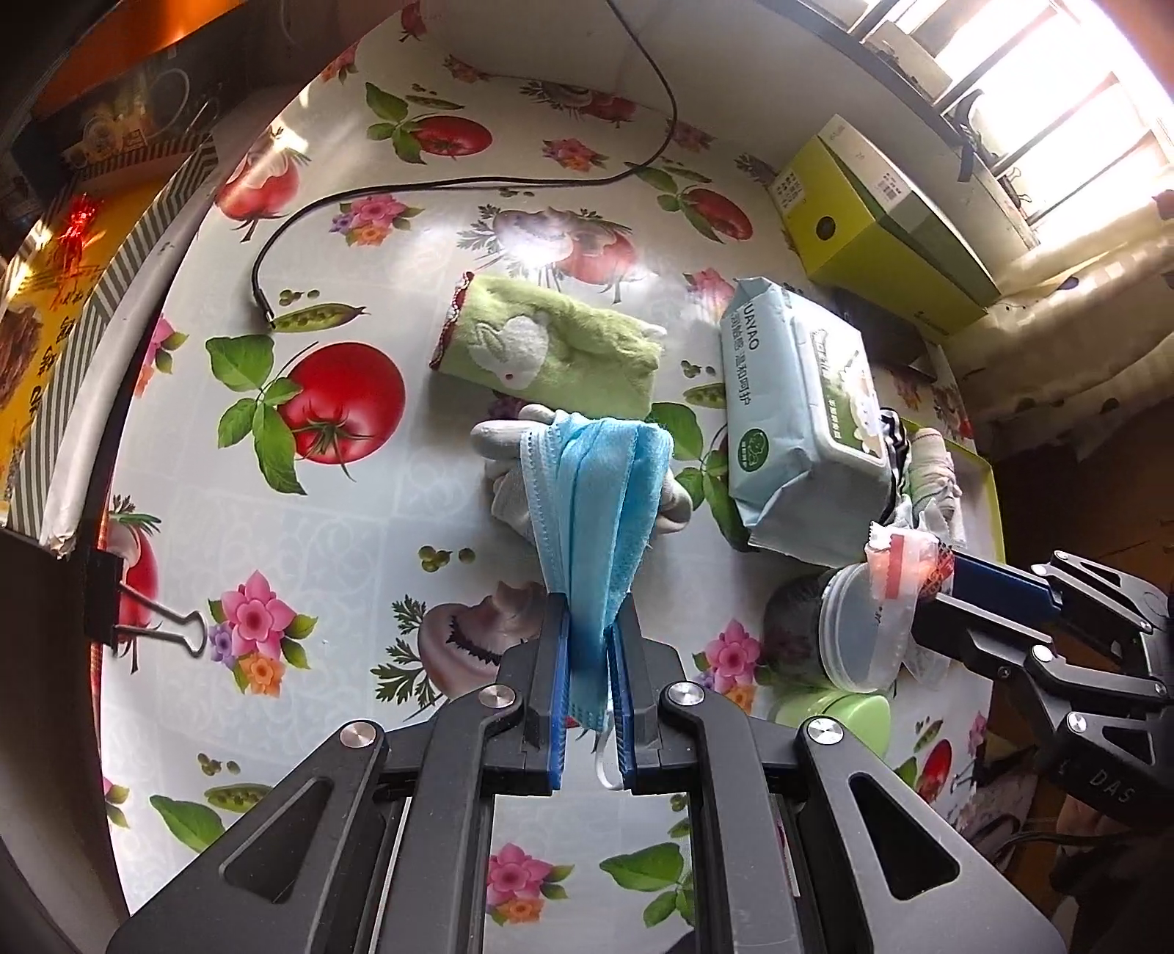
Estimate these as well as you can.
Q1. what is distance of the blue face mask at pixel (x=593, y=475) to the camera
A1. ~10.0 cm

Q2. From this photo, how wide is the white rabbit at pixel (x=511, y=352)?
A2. ~3.6 cm

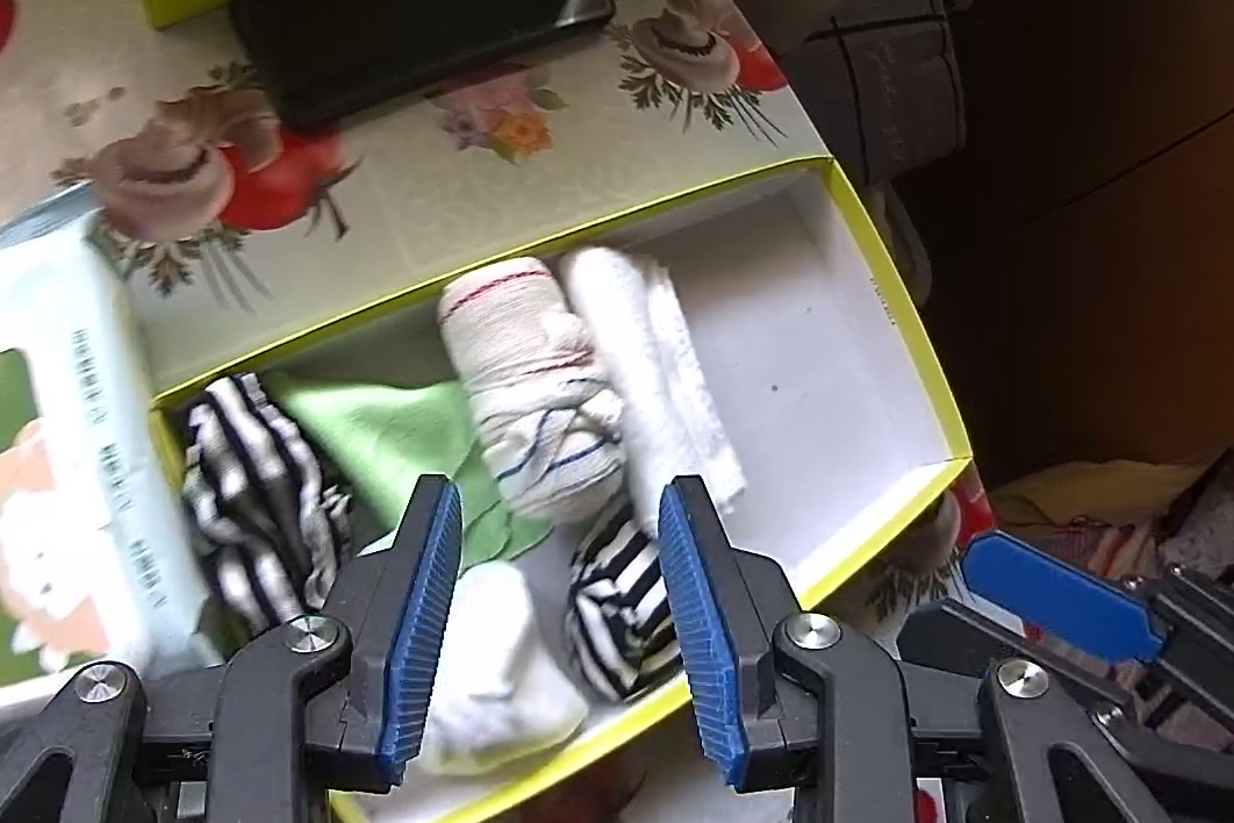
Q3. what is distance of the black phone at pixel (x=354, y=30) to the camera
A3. ~26.7 cm

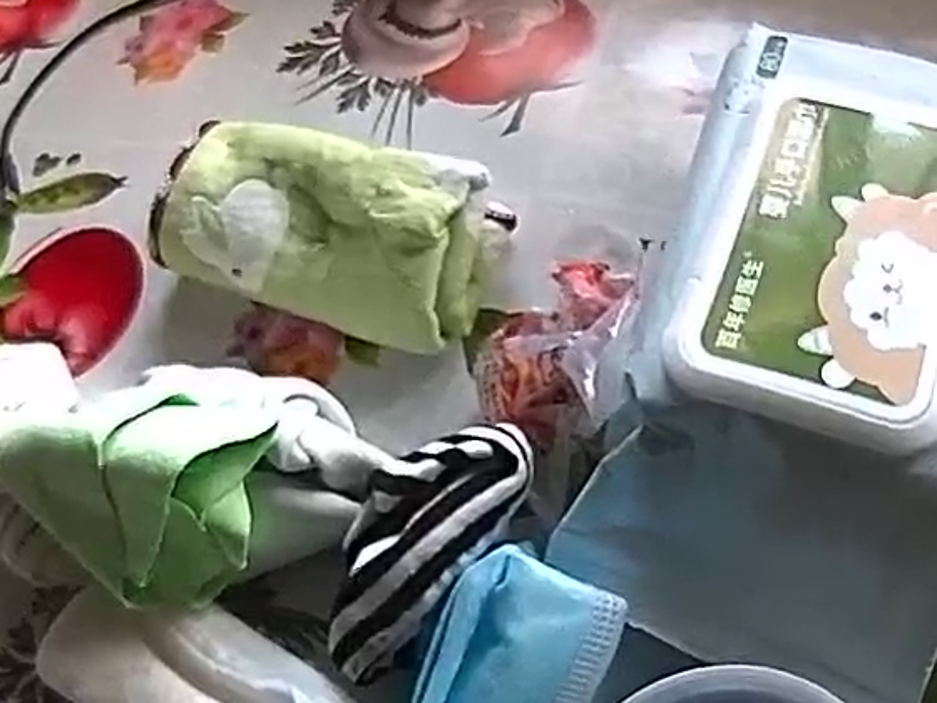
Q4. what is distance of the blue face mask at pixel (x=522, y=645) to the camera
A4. ~22.0 cm

